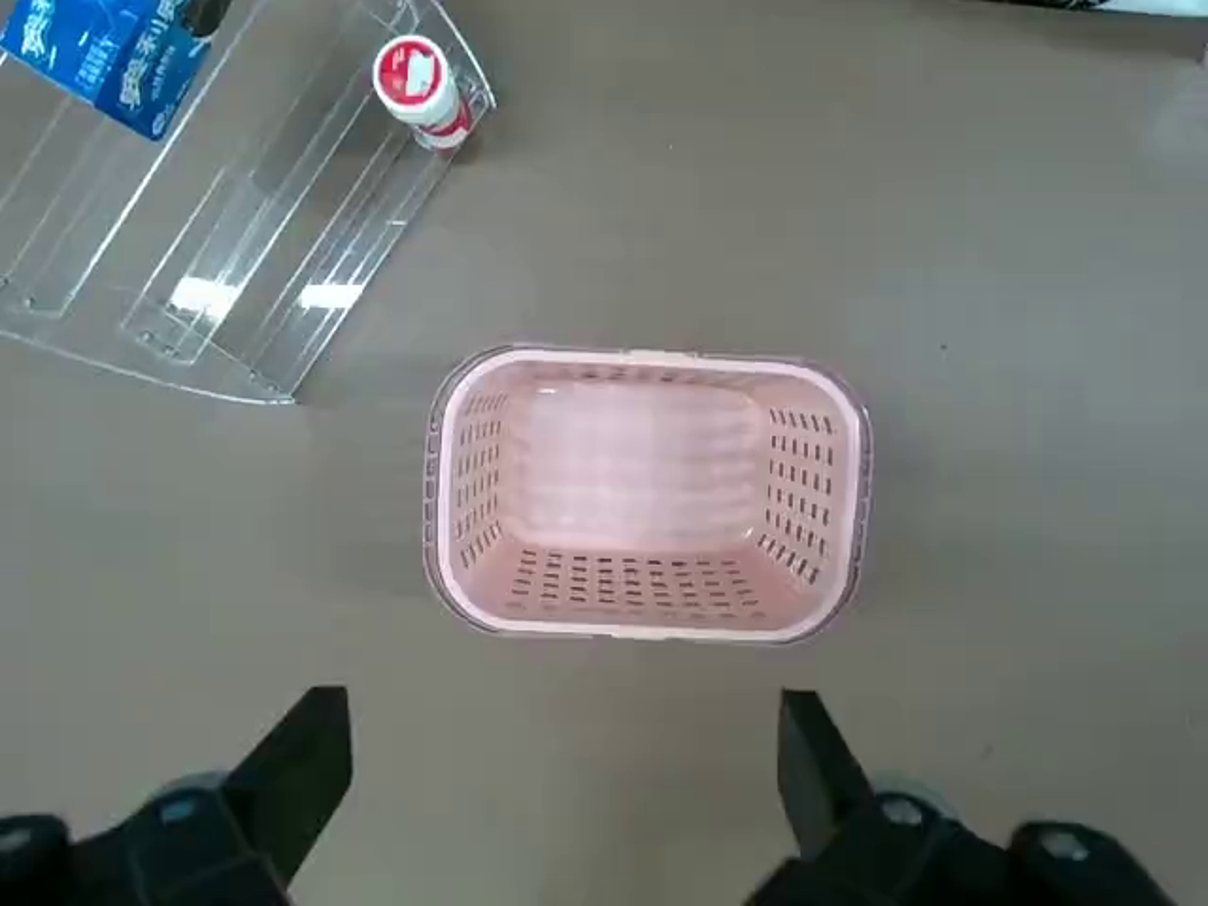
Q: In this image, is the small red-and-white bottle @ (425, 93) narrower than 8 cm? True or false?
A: True.
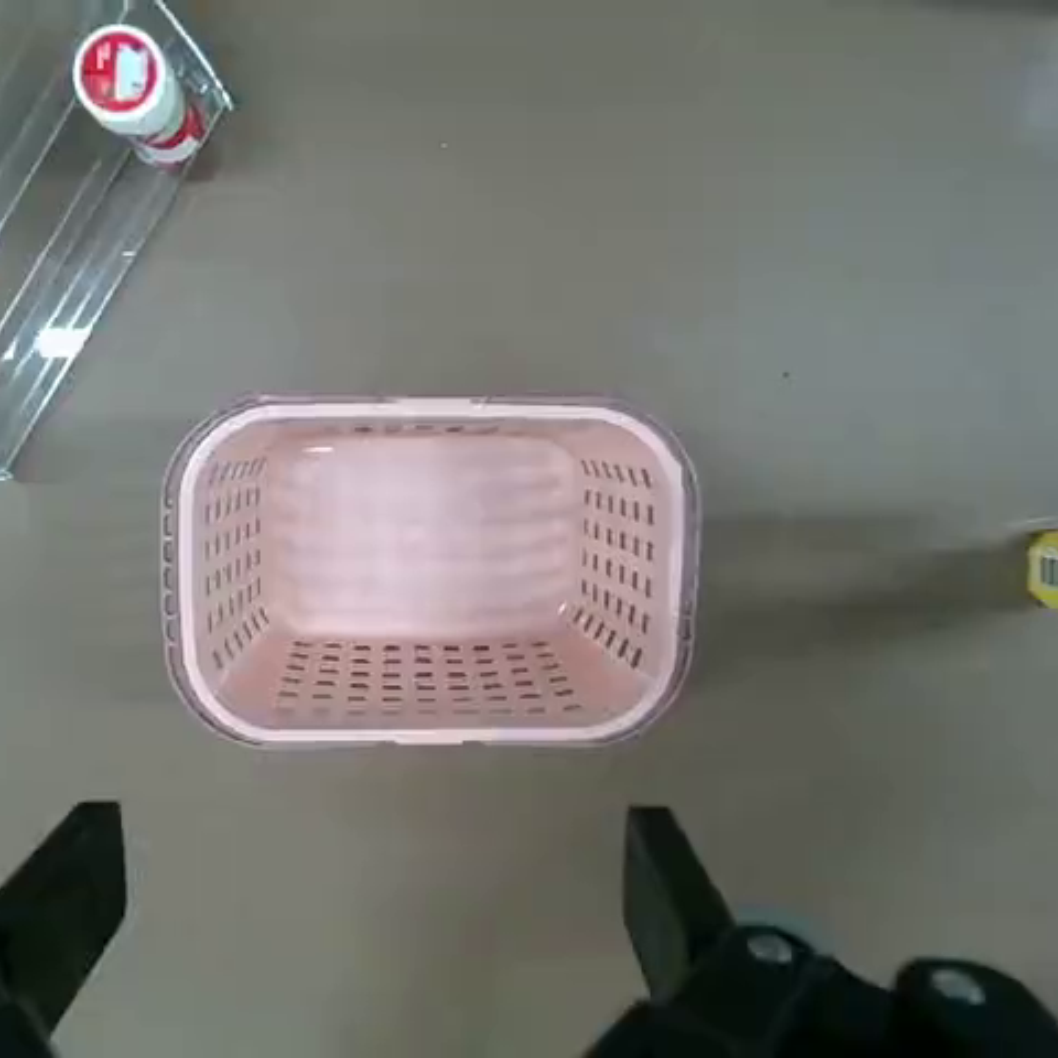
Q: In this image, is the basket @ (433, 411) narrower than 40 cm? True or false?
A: True.
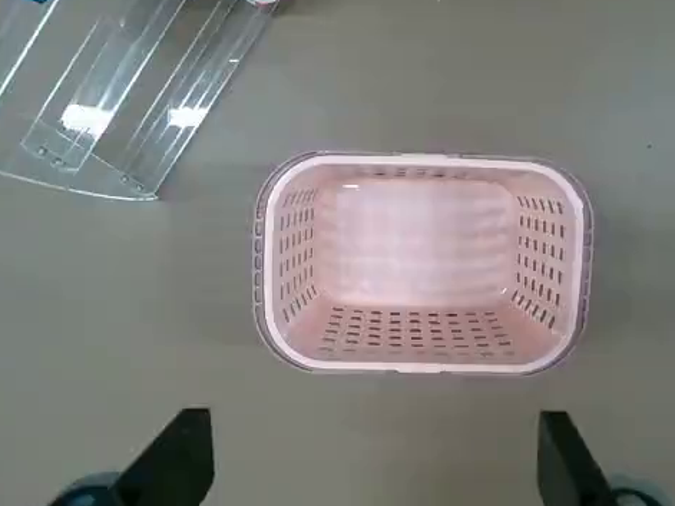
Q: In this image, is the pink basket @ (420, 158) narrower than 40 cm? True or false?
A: True.
